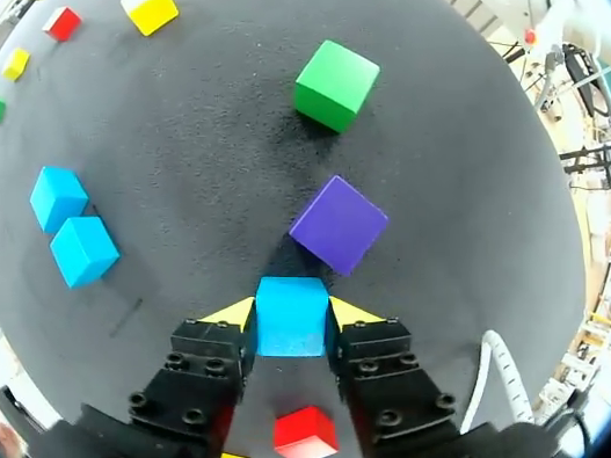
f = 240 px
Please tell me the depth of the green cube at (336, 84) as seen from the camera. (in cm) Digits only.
9.5
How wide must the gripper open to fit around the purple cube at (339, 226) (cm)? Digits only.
3.0
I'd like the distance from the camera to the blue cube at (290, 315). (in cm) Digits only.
9.5
